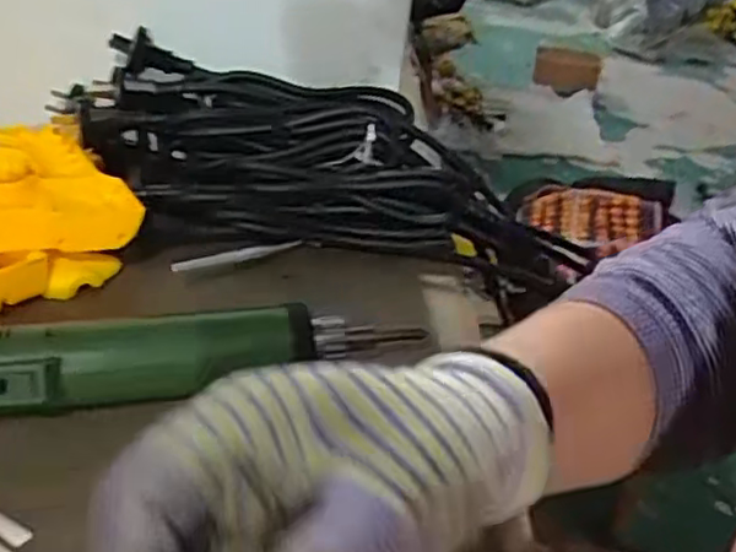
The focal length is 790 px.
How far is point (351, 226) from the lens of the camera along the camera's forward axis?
52.2 cm

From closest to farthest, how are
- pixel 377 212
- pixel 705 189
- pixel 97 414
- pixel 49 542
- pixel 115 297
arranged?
pixel 49 542 < pixel 97 414 < pixel 115 297 < pixel 377 212 < pixel 705 189

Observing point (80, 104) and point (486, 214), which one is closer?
point (80, 104)

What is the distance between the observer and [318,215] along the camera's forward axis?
0.521 m

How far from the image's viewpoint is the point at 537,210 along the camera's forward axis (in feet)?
4.288

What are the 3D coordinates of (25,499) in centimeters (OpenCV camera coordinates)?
(-14.4, 9.4, 32.2)

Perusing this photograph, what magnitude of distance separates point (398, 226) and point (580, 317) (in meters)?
0.222

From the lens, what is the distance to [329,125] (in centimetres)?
53.9

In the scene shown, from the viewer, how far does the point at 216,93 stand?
1.756ft

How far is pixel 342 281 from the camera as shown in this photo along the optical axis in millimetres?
498

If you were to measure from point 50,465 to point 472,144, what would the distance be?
96.58 inches

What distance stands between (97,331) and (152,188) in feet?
0.574

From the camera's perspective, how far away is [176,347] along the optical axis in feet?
1.234

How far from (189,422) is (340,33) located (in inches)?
17.24

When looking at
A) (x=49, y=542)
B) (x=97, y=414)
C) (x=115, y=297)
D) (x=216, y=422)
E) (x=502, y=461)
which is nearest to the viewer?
(x=216, y=422)

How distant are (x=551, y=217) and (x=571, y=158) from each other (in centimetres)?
163.7

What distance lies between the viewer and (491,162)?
2.580m

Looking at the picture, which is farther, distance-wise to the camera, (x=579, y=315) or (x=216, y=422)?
(x=579, y=315)

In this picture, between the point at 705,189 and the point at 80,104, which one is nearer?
the point at 80,104

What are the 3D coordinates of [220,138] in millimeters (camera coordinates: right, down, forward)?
(-99, -93, 525)

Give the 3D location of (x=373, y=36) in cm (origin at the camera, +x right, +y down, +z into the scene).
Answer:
(0.4, -17.7, 58.9)

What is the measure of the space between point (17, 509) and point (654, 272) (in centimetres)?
28.4

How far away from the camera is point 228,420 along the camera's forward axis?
202mm
